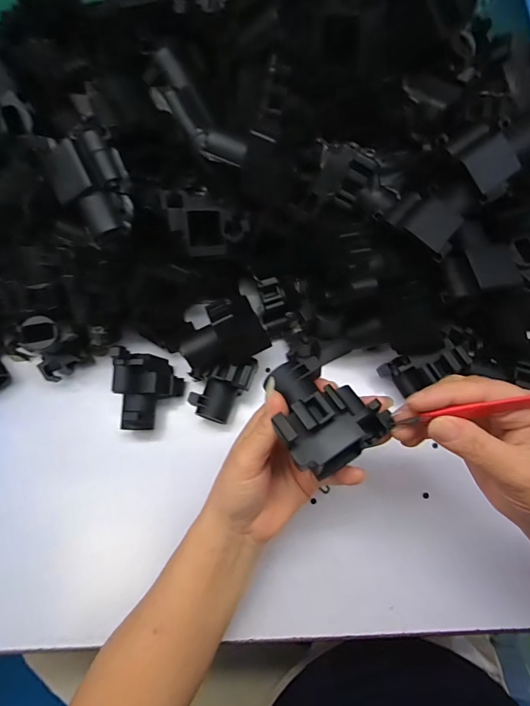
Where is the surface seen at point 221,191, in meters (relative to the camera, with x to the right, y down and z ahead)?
(-0.036, -0.135, 0.327)

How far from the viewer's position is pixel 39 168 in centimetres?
29.9

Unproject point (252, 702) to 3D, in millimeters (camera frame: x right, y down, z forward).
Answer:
(-14, 392, 436)

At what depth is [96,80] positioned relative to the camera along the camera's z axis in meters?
0.333

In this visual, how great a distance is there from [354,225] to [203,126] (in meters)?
0.149

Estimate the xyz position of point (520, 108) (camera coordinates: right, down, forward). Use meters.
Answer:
(0.237, -0.227, 0.362)

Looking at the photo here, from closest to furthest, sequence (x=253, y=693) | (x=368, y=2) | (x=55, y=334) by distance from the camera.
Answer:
(x=368, y=2)
(x=55, y=334)
(x=253, y=693)

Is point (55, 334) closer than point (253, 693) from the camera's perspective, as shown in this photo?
Yes

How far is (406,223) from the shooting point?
301mm

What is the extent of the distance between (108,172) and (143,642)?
33.7 centimetres

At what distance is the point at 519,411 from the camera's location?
0.706 feet

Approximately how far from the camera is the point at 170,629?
26.4 cm

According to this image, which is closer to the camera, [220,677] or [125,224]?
[125,224]

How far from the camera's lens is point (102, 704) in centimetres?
25.9

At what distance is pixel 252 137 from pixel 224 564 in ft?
0.984

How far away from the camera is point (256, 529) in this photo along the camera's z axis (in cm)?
27.2

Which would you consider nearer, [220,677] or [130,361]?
[130,361]

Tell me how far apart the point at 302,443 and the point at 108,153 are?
25.7 cm

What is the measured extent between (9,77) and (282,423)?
40.1 cm

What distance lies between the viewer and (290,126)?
318 mm

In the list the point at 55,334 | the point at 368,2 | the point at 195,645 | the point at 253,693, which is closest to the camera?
the point at 368,2

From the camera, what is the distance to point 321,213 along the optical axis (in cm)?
32.8

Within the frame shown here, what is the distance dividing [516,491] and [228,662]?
1.368ft
